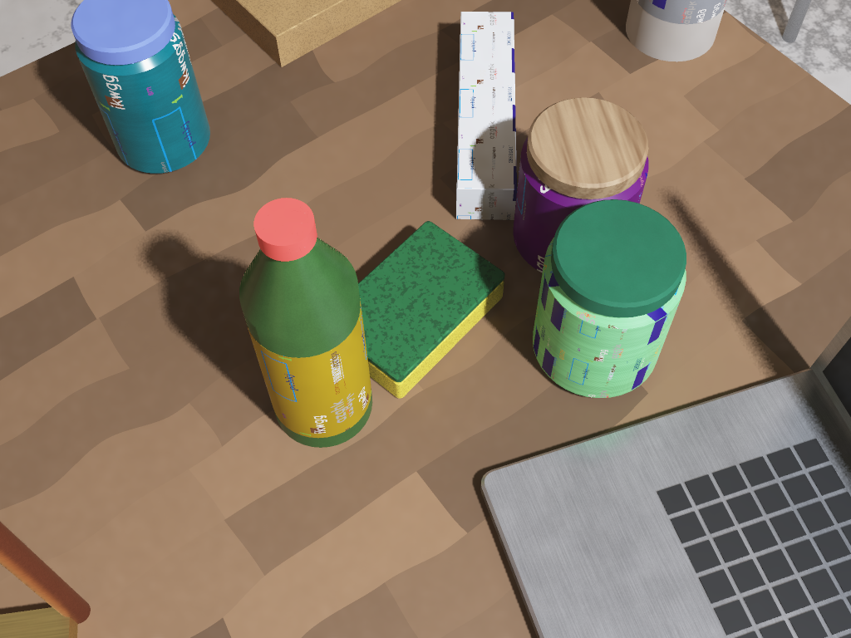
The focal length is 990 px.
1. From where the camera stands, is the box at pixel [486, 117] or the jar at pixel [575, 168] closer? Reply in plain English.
The jar, I think.
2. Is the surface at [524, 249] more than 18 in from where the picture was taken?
Yes
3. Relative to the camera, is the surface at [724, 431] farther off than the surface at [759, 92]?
No
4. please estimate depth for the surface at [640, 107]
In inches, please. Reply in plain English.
Around 31.3 in.
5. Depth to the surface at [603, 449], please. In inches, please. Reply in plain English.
Its depth is about 24.6 in.
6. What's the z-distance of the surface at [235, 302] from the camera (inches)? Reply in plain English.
Close to 27.6 in.
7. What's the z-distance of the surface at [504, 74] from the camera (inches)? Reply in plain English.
It's about 30.2 in away.
